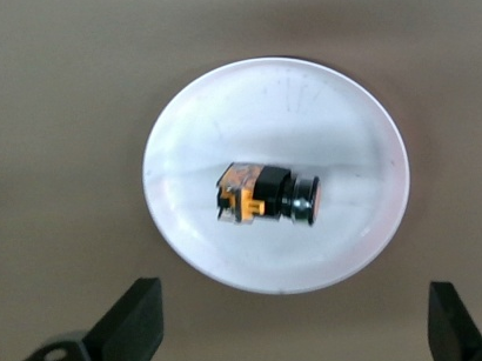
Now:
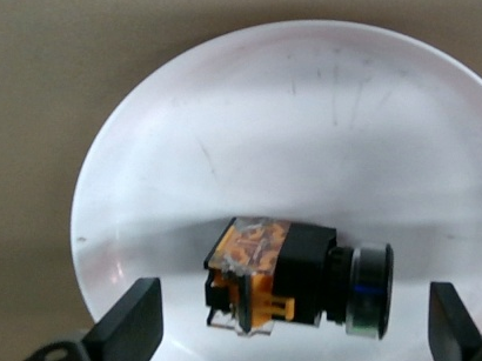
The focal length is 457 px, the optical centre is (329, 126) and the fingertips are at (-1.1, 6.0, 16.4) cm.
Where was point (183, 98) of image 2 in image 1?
[203, 96]
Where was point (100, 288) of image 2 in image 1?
[158, 199]
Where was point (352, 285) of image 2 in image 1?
[294, 197]
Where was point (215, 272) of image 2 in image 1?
[222, 189]
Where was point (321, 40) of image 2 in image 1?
[279, 65]
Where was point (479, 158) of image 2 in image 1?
[370, 130]
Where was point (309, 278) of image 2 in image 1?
[271, 193]
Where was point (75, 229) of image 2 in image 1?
[146, 168]
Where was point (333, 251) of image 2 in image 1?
[285, 179]
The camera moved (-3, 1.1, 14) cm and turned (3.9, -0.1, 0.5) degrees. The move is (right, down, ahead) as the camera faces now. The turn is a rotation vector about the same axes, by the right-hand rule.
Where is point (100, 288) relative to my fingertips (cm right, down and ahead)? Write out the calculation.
Match in image 1: (158, 199)
Lens distortion: small
Without the rotation = (158, 199) rotated by (-3.9, 0.1, -0.5) degrees = (157, 233)
Disparity in x = 157 - 100 = 57 px
Pixels from centre = 157 - 329 = -172 px
Depth = (focal length × move right - pixels from centre × move ahead) / disparity = (457 × (-3) - (-172) × 14) / 57 = (-1371 - (-2408)) / 57 = 1037 / 57 = 18.2 cm
Right of the camera = (x - centre x) × depth / focal length = (100 - 329) × 18.2 / 457 = -9.1 cm
Down from the camera = (y - centre y) × depth / focal length = (288 - 126) × 18.2 / 457 = 6.5 cm
From the fingertips = (right, down, depth) - fingertips = (-9.1, 6.5, 18.2) - (-1.1, 6.0, 16.4) = (-8.0, 0.5, 1.8) cm
Between the fingers? no
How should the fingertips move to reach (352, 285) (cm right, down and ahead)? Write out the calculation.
Match in image 1: (294, 197)
Lens distortion: small
Without the rotation = (294, 197) rotated by (-3.9, 0.1, -0.5) degrees = (295, 230)
Disparity in x = 295 - 352 = -57 px
Pixels from centre = 295 - 329 = -34 px
Depth = (focal length × move right - pixels from centre × move ahead) / disparity = (457 × (-3) - (-34) × 14) / (-57) = (-1371 - (-476)) / (-57) = -895 / (-57) = 15.7 cm
Right of the camera = (x - centre x) × depth / focal length = (352 - 329) × 15.7 / 457 = 0.8 cm
Down from the camera = (y - centre y) × depth / focal length = (285 - 126) × 15.7 / 457 = 5.5 cm
From the fingertips = (right, down, depth) - fingertips = (0.8, 5.5, 15.7) - (-1.1, 6.0, 16.4) = (1.9, -0.5, -0.7) cm
Between the fingers? yes
